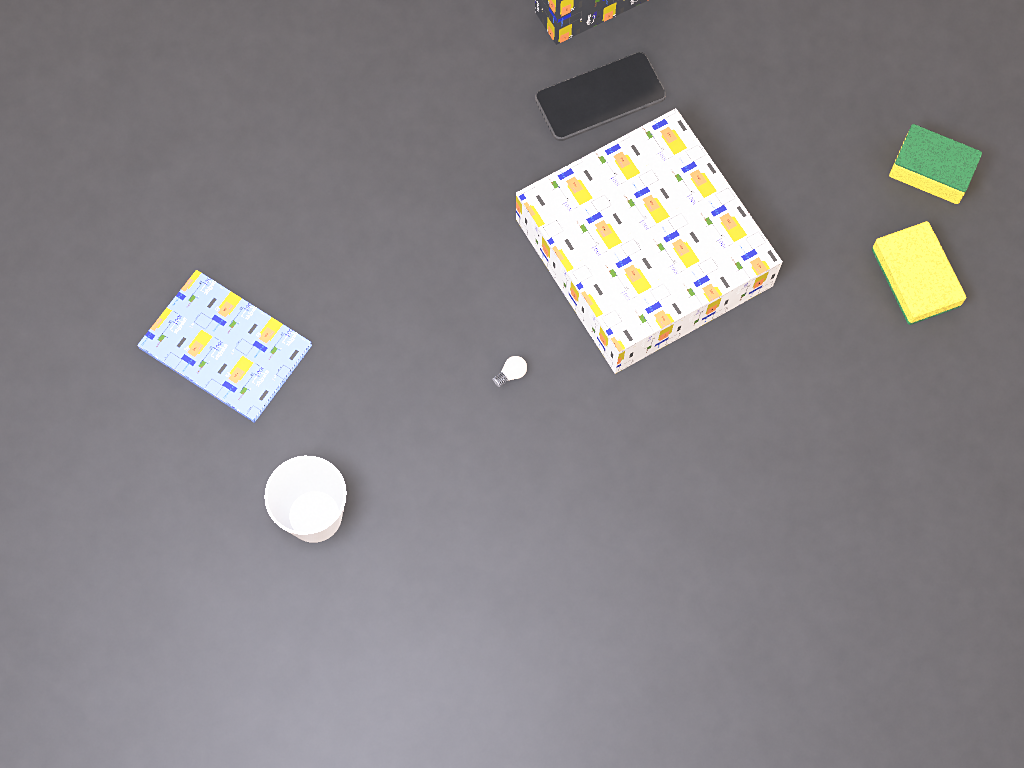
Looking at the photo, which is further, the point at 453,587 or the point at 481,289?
the point at 481,289

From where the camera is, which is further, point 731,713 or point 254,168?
point 254,168

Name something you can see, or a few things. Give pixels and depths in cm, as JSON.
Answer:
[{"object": "book", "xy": [225, 345], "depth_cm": 198.4}, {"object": "sponge", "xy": [918, 273], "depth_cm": 199.8}]

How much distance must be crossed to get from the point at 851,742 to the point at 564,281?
62.7 centimetres

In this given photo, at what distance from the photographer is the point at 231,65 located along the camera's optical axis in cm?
212.3

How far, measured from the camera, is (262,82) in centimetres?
211.5

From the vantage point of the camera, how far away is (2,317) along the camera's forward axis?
2007 mm

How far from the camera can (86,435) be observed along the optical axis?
6.423 feet

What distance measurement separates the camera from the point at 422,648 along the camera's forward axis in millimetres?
1875

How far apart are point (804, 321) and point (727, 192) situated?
0.604ft

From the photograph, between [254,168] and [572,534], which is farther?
[254,168]

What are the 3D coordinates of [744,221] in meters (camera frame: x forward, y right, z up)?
(1.968, 0.277, 0.194)

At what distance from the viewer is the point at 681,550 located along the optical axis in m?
1.914

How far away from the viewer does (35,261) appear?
6.666ft

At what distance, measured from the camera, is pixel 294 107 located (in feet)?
6.901

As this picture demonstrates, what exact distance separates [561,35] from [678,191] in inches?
11.43

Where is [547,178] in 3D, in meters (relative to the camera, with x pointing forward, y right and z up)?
(1.986, 0.043, 0.247)

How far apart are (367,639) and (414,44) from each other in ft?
2.539
